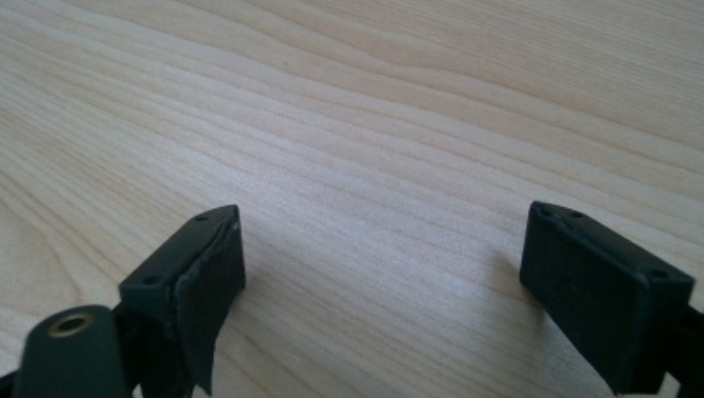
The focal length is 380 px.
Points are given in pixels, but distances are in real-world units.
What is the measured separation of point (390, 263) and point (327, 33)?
0.102 metres

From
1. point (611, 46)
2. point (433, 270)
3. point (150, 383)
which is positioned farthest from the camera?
point (611, 46)

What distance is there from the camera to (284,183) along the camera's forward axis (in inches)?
4.80

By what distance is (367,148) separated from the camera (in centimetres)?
12.9

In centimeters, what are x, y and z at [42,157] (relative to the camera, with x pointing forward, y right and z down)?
(12.6, -10.4, -1.4)

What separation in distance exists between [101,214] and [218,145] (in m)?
0.041

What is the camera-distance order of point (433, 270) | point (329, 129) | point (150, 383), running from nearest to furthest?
point (150, 383)
point (433, 270)
point (329, 129)

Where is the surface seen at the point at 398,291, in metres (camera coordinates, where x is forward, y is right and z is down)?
(0.105, 0.013, 0.026)

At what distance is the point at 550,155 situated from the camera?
12.8 cm

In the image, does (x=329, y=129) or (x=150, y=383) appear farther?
(x=329, y=129)

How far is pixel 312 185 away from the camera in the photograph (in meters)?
0.122

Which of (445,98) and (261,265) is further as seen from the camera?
(445,98)

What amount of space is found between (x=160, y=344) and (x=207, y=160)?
0.249 ft

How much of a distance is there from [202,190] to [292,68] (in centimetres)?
6.0

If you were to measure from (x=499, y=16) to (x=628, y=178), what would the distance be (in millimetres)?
87

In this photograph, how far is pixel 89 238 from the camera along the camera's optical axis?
0.112 m

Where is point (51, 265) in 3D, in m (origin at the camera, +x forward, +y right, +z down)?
(0.108, -0.087, 0.019)

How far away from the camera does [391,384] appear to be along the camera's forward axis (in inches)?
3.70

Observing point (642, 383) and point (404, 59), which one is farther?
point (404, 59)

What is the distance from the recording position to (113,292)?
0.104 meters

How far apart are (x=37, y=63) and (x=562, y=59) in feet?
0.686

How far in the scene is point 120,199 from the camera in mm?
119

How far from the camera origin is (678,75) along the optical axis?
0.147 meters
